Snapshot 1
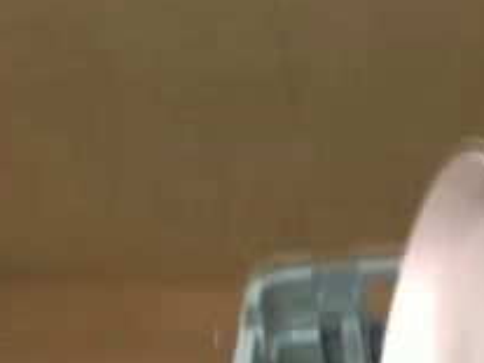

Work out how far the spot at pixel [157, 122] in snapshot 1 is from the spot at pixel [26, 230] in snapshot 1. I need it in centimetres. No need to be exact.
19 cm

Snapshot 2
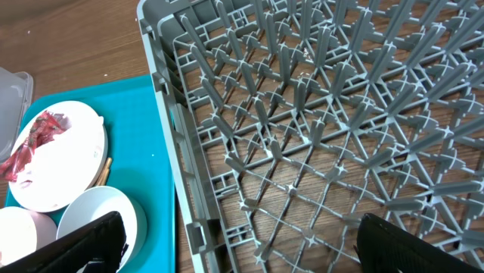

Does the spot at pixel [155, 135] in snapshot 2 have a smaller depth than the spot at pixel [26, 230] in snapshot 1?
yes

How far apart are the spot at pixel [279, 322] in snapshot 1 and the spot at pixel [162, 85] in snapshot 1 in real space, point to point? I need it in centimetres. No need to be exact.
26 cm

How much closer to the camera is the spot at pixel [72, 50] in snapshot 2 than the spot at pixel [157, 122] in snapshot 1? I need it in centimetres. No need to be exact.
18 cm

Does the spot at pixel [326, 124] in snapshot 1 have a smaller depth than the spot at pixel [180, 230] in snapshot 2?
no

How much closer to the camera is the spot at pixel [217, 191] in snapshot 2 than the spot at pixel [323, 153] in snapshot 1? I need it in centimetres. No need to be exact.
31 cm

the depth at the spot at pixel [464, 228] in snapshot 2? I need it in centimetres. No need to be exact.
27 cm

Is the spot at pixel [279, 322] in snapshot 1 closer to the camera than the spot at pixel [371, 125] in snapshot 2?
no

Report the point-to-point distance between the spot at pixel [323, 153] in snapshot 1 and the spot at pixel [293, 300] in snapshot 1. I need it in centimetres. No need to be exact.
19 cm

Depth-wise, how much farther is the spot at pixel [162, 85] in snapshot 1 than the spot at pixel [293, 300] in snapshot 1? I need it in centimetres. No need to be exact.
18 cm

